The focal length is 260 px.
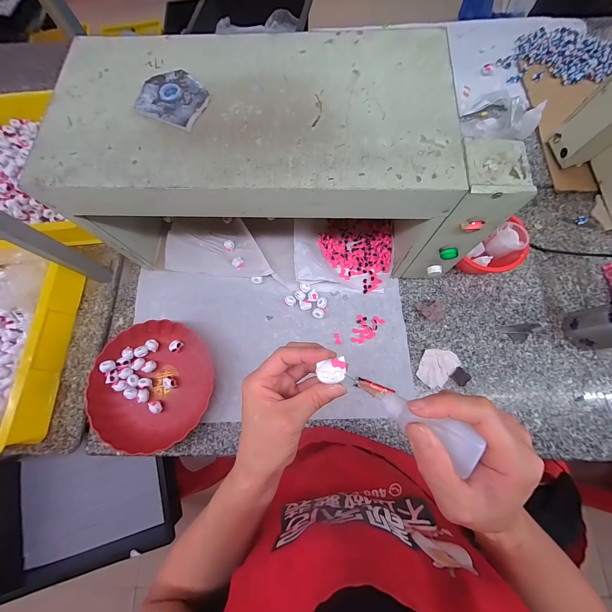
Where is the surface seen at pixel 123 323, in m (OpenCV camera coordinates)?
(-0.415, 0.040, 0.599)

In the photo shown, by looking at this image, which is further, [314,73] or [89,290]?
[89,290]

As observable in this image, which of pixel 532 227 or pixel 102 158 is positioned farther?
pixel 532 227

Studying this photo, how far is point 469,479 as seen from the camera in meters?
0.168

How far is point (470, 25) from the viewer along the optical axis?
2.683 feet

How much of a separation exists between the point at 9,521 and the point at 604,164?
1.717 meters

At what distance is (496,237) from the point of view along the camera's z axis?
0.535 meters

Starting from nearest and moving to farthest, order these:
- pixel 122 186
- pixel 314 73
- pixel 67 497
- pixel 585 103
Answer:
pixel 122 186 < pixel 314 73 < pixel 585 103 < pixel 67 497

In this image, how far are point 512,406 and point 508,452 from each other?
18.65 inches

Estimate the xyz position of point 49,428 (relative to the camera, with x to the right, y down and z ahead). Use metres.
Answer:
(-0.519, 0.248, 0.534)

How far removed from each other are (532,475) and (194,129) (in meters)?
0.493

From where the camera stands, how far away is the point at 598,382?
52.1cm

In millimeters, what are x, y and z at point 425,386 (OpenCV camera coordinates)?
(242, 162, 533)

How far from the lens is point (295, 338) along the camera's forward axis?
0.574 meters

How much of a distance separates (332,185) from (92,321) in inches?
24.07

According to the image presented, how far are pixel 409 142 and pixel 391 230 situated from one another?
25.4 centimetres

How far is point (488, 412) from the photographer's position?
160 millimetres

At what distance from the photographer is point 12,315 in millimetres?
565

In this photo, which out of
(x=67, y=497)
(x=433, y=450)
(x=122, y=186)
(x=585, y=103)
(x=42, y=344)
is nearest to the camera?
(x=433, y=450)

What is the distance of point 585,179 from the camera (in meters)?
0.651

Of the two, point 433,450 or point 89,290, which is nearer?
point 433,450

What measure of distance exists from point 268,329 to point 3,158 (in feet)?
2.540

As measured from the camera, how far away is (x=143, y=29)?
5.692ft
